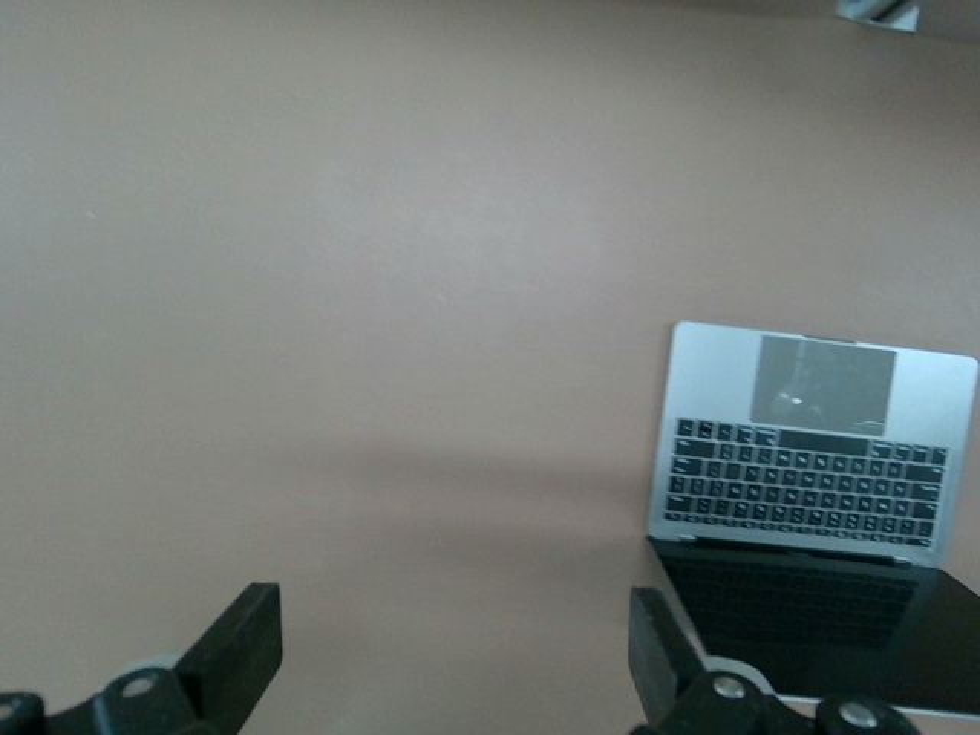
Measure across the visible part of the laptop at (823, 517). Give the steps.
Real size ≈ 30.1 cm
Edge pixels: (652, 498), (948, 532)
Size in the image = √((948 - 652)² + (532 - 498)²) = 298 px
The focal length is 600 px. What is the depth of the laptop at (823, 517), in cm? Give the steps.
Distance = focal length × real size / size in the image = 600 × 30.1 / 298 = 60.6 cm
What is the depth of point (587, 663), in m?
0.586
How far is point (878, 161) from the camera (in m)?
0.556
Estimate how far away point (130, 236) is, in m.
0.542
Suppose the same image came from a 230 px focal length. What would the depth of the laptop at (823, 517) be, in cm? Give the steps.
Distance = focal length × real size / size in the image = 230 × 30.1 / 298 = 23.2 cm
